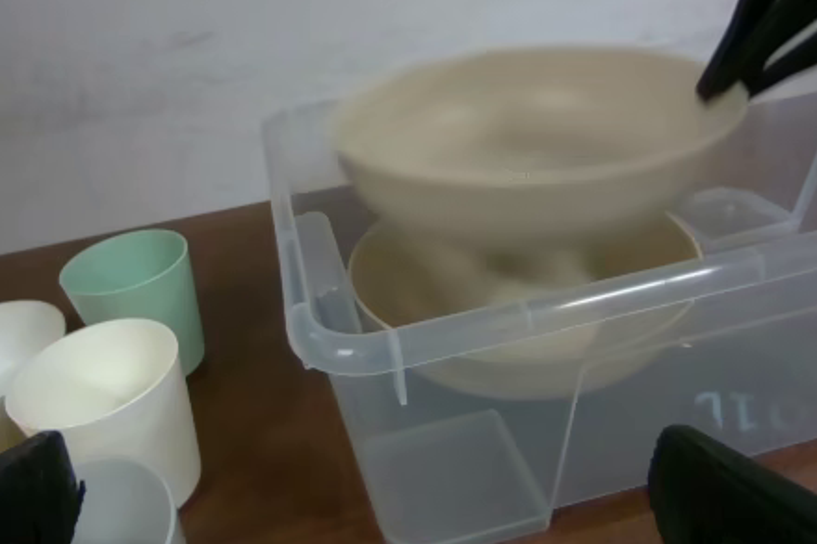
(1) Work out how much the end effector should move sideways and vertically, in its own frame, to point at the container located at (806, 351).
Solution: Right 18.2 centimetres, down 7.6 centimetres.
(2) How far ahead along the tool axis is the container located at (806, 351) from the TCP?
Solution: Approximately 13.4 centimetres.
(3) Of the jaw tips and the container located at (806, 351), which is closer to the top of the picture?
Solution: The container located at (806, 351).
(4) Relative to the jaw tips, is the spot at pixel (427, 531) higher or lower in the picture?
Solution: Lower.
